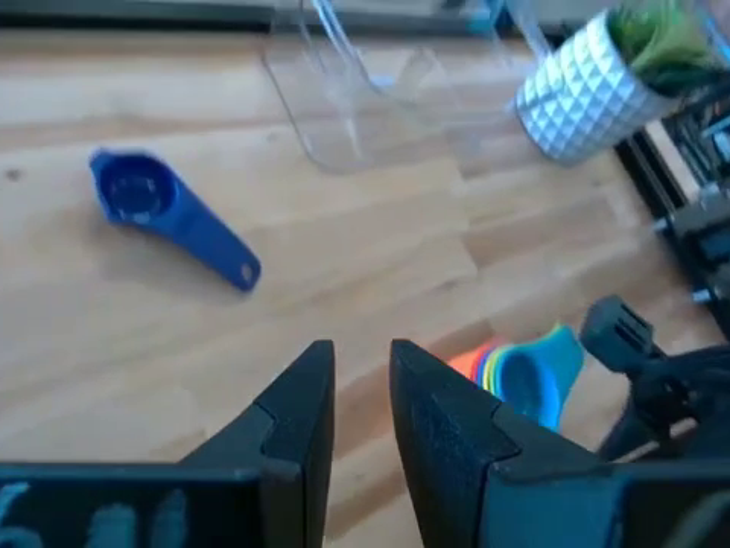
depth reading for point (422, 314) ... 43 centimetres.
depth reading for point (517, 384) ... 37 centimetres.
depth reading for point (607, 268) ... 61 centimetres.
depth reading for point (199, 414) ... 30 centimetres.
depth reading for point (607, 338) ... 31 centimetres.
depth reading for point (169, 81) ... 38 centimetres.
camera range to point (64, 209) ... 30 centimetres.
true distance point (199, 414) to point (169, 81) ... 26 centimetres.
